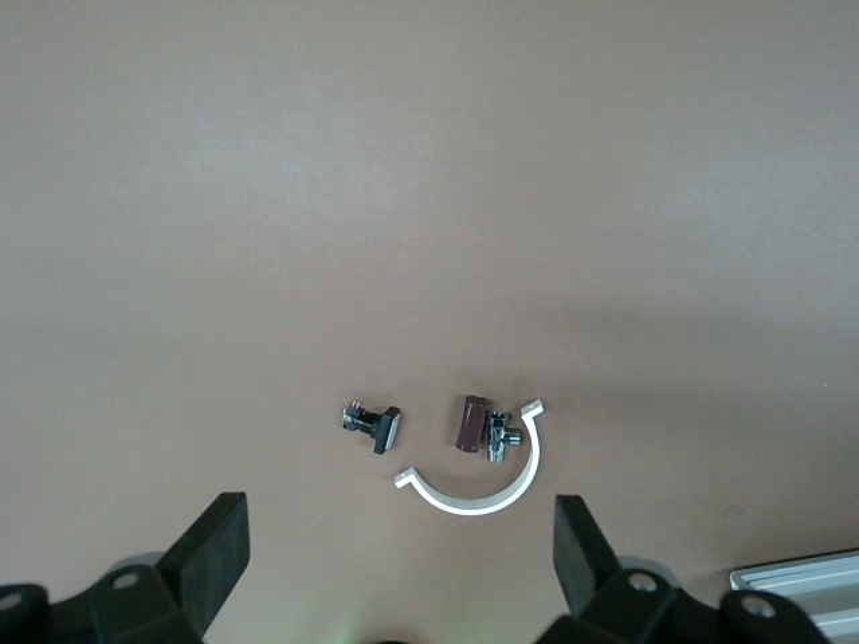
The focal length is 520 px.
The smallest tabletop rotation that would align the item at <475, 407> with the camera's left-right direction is 77°.
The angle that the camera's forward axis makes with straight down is 11°.
